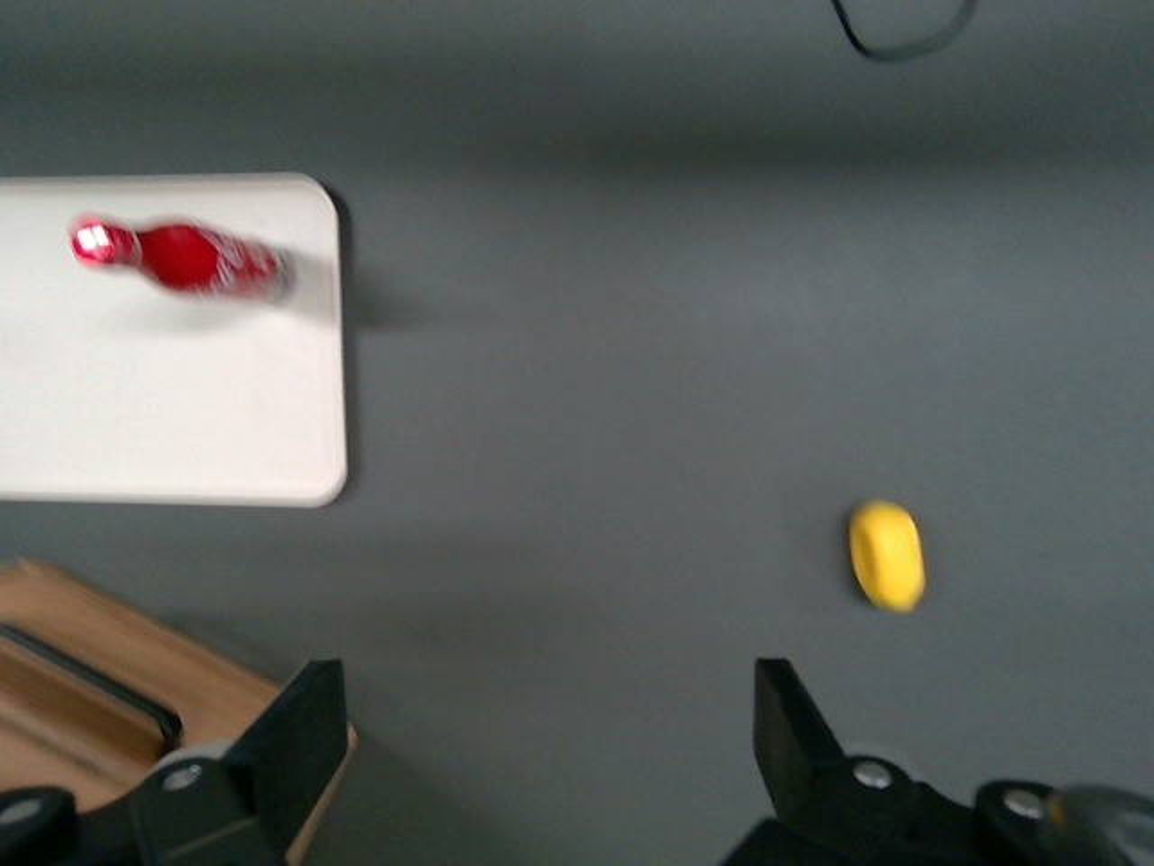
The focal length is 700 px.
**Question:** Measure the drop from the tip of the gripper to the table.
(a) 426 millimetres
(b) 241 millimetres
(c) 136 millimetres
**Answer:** a

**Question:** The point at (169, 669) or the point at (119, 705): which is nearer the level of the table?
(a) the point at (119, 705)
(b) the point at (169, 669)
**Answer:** b

